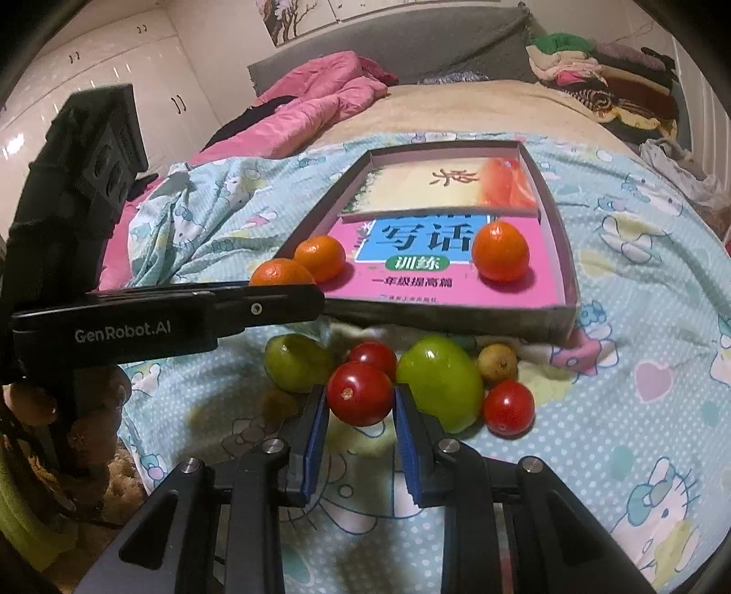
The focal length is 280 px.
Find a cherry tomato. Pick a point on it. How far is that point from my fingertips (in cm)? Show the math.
Where the fingertips would meet: pixel (364, 397), depth ≈ 12.9 cm
Cherry tomato: pixel (360, 393), depth ≈ 10.5 cm
Forward = object depth - fingertip depth = 10.5 - 12.9 = -2.4 cm
Right of the fingertips ≈ -0.2 cm
Down from the fingertips ≈ -0.8 cm
Distance = sqrt(forward^2 + right^2 + down^2) = sqrt((-2.4)^2 + (-0.2)^2 + (-0.8)^2) = 2.5 cm
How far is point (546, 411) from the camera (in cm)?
12.2
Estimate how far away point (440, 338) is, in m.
0.145
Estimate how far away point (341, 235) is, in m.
0.276
